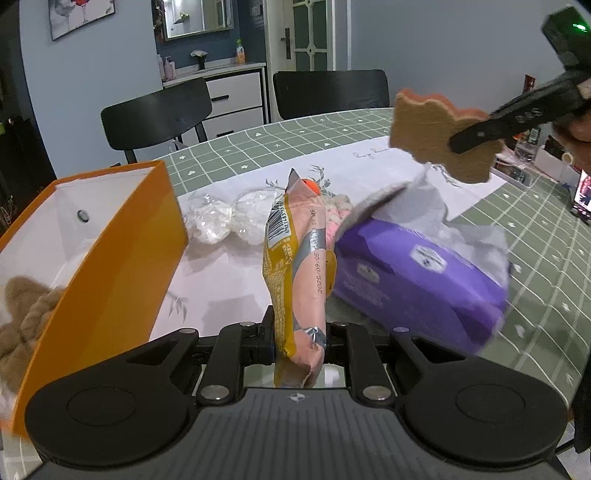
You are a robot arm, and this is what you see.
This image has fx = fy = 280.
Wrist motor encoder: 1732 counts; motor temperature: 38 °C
### Could you tell me how far apart the pink-and-yellow sealed snack packet at x=297, y=266 and the open orange cardboard box at x=122, y=255 really are (metres)?
0.168m

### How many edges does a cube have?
A cube has 12 edges.

### What's the range from the camera to pixel x=142, y=80 (metres)?
1.300m

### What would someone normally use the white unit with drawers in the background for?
It is normally used for storing things in its drawers.

### Pixel x=245, y=124 — depth (metres)?
1.946m

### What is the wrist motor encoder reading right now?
The wrist motor encoder reads 1732 counts.

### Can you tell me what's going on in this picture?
A black gripper holds a pink and yellow packet above a table with a green checked cover, with an orange box on the left, a purple package on the right, and another black gripper holding a brown item.

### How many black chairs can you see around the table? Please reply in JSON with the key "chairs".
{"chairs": 2}

### Say which is more distant from the camera: the pink-and-yellow sealed snack packet at x=297, y=266 or the open orange cardboard box at x=122, y=255.
the open orange cardboard box

